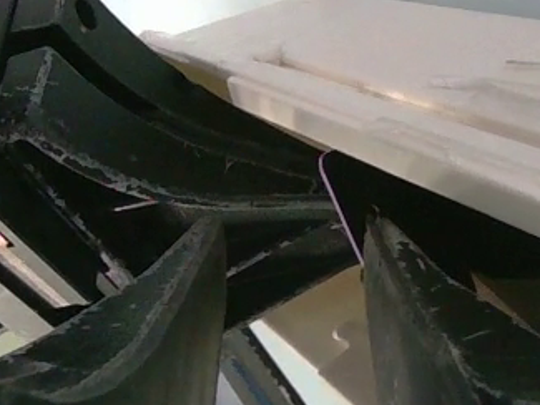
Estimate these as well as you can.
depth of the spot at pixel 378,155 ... 4.7 inches
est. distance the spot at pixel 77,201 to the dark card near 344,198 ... 2.3 inches
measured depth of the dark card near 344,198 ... 5.9 inches
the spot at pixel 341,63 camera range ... 6.0 inches
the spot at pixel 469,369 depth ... 2.8 inches
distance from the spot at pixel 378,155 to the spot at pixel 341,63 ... 1.6 inches
